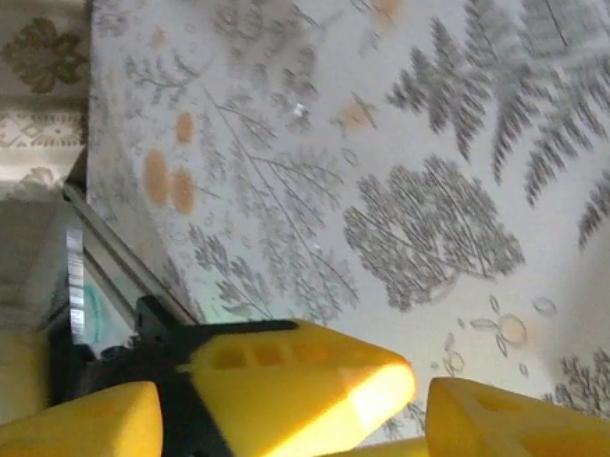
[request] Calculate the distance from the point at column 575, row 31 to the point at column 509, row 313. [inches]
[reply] 3.3in
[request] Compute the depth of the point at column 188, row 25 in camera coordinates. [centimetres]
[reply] 30.7cm
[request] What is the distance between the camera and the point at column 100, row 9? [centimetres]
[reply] 41.2cm
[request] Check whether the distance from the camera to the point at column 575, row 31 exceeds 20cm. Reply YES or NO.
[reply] NO
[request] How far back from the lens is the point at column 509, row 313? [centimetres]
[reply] 16.9cm
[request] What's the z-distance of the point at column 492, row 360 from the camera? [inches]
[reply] 6.9in
